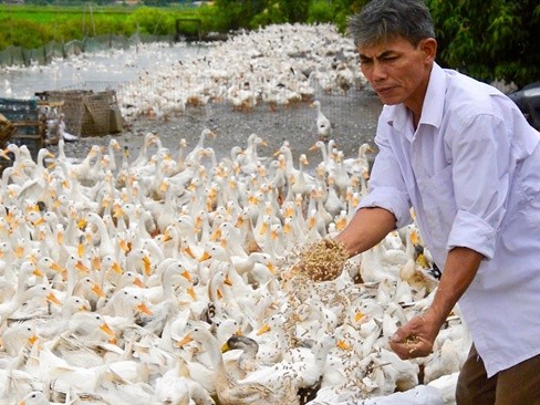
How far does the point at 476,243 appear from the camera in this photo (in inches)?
91.4

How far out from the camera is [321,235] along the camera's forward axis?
24.7ft

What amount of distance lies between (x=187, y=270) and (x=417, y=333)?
384cm

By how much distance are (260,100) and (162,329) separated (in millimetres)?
12393

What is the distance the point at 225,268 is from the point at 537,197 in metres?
3.76

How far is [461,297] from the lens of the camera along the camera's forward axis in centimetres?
257

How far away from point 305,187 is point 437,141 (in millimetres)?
6604

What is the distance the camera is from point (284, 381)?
14.9ft

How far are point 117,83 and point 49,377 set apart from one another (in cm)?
1677

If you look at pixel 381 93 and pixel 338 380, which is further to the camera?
pixel 338 380

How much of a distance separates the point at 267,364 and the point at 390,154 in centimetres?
244

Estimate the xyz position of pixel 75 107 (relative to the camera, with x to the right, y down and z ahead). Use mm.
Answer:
(-2573, -1253, 13257)

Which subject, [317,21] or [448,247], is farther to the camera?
[317,21]

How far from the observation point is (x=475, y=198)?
7.64 feet

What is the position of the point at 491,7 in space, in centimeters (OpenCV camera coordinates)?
(225, -198, 1023)

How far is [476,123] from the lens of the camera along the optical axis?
234 centimetres

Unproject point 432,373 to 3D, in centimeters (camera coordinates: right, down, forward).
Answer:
(78, 82, 482)

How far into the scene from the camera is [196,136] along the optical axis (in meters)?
13.5

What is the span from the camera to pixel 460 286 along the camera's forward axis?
2369 millimetres

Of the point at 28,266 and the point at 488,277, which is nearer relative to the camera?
the point at 488,277

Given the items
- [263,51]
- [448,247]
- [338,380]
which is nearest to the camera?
[448,247]

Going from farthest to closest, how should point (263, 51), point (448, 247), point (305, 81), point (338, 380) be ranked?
point (263, 51) > point (305, 81) > point (338, 380) > point (448, 247)

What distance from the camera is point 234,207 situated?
25.4 feet
